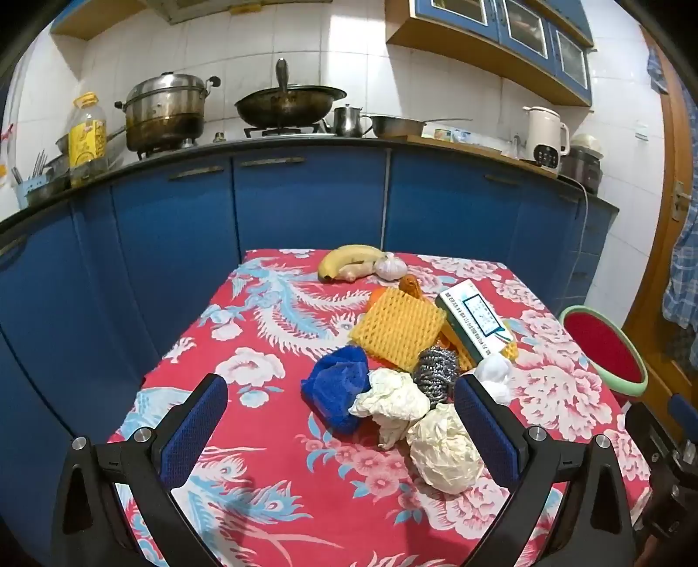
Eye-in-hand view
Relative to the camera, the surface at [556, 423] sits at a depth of 18.9cm.
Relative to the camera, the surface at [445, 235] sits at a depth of 72.7cm.
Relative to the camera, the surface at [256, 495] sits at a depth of 14.9cm.
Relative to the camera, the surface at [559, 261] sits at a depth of 85.1cm.
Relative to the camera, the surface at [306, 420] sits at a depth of 21.4cm.
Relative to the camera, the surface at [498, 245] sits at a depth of 76.8cm.
